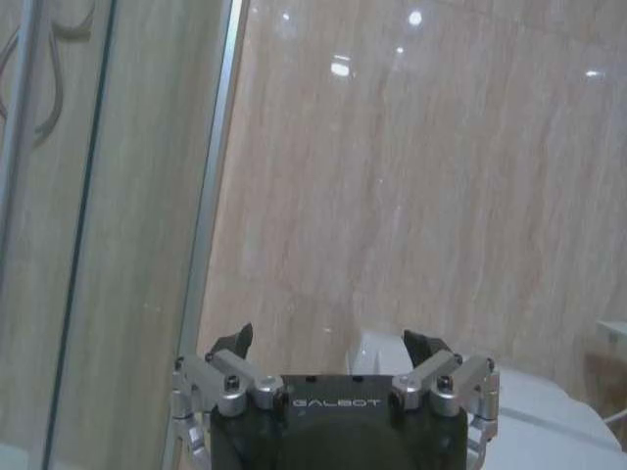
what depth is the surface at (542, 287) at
74.2 cm
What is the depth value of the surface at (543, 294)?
74.2 cm
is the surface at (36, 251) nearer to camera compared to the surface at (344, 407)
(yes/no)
No
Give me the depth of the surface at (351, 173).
73.9 cm
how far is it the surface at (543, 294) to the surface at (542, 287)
1.3 cm
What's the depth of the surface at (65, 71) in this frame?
75.1 cm
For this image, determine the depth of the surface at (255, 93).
75.5 cm
